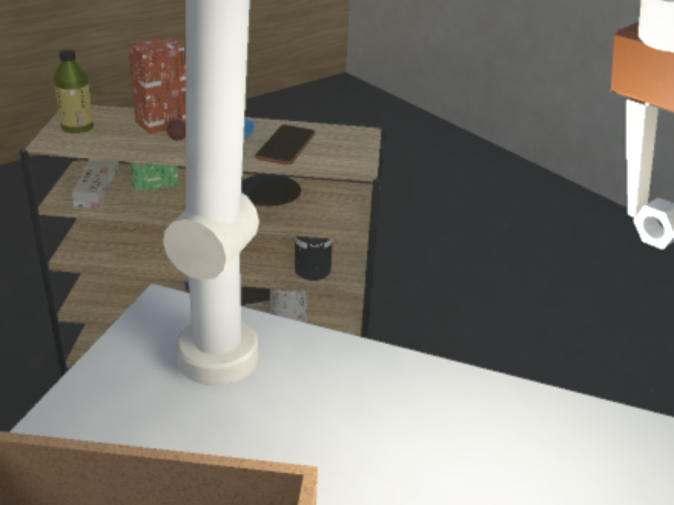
Input: What's the distance to the nut @ (653, 227) from the camera position in cm? Format: JSON
Output: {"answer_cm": 79.1}
Input: The spot at pixel (149, 306) is how far from the camera in cm? Format: JSON
Output: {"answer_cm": 117.8}
Input: Which one is deeper in the image, the spot at pixel (263, 468) or the spot at pixel (238, 438)? Format: JSON
Output: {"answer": "spot at pixel (238, 438)"}
Input: How far away from the viewer does the spot at pixel (570, 490) sit in cm? Format: JSON
Output: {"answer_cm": 93.0}
Input: Looking at this photo, what's the depth of the spot at pixel (335, 421) in cm? Format: JSON
Output: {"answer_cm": 100.5}
Input: Based on this photo, what's the distance between the nut @ (653, 227) and the spot at pixel (631, 6) in cm? Format: JSON
Output: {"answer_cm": 217.2}
